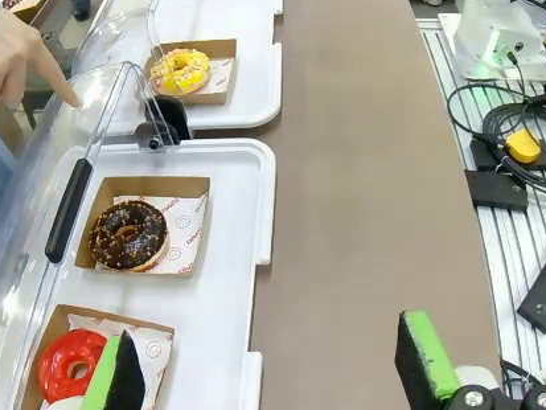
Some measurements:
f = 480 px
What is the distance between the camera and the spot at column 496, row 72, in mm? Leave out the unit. 889
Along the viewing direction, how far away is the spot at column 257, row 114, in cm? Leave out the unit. 63.5
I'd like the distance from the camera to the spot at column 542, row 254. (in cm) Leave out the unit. 66.6
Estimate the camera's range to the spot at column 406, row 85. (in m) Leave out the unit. 0.688
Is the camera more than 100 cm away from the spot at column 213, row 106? No
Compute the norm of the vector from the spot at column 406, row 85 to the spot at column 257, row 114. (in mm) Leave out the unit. 236
